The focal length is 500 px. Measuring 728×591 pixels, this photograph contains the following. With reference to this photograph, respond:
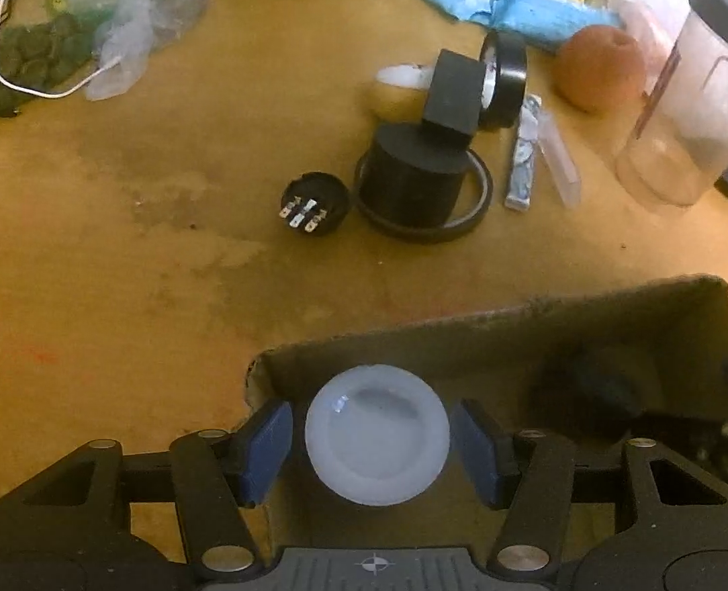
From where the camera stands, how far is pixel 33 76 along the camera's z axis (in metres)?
0.34

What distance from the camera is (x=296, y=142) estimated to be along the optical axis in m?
0.33

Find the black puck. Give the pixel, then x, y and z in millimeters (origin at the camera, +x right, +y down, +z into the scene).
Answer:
[412, 177], at (25, -61, 254)

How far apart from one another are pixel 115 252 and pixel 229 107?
13.9 centimetres

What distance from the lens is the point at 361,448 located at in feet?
0.58

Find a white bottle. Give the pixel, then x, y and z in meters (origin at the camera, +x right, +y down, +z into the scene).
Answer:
(379,442), at (0.005, 0.054, 0.179)

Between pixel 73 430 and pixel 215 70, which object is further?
pixel 215 70

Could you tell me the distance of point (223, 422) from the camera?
0.791 ft

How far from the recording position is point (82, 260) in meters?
0.28

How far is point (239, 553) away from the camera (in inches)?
2.46

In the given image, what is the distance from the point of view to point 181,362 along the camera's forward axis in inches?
10.00

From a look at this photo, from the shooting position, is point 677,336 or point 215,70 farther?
point 215,70

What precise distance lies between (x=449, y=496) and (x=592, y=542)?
0.08 metres

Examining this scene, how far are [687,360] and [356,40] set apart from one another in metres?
0.35

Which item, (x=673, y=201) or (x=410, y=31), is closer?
(x=673, y=201)

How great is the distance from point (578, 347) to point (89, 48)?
45.6 cm

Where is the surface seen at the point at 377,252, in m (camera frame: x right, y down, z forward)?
(0.008, -0.025, 0.291)

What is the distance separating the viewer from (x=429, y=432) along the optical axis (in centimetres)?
18.0

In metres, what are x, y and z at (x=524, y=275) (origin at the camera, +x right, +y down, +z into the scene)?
(0.096, -0.012, 0.290)
